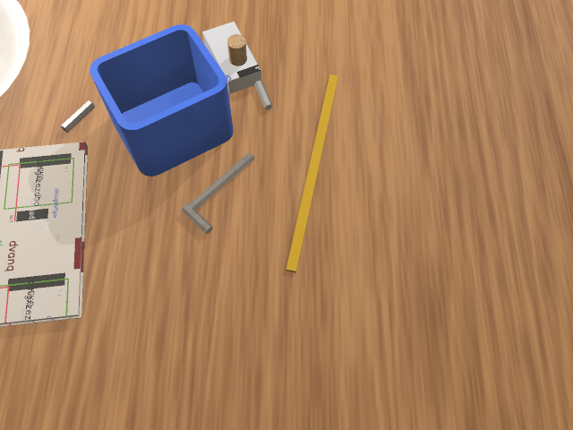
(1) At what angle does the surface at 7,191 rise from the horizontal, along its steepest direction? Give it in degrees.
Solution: 0 degrees
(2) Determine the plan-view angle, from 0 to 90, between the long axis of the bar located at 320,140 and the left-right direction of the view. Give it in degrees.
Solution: 78 degrees
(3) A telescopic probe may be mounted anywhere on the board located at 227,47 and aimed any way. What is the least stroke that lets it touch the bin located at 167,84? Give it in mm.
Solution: 16 mm
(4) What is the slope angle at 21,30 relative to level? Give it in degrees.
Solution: 26 degrees
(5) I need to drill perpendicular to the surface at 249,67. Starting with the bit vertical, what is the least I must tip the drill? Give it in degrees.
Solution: 2 degrees
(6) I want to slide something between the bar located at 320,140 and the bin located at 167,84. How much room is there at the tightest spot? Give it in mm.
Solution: 78 mm
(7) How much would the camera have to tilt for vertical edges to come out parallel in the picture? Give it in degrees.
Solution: 65 degrees
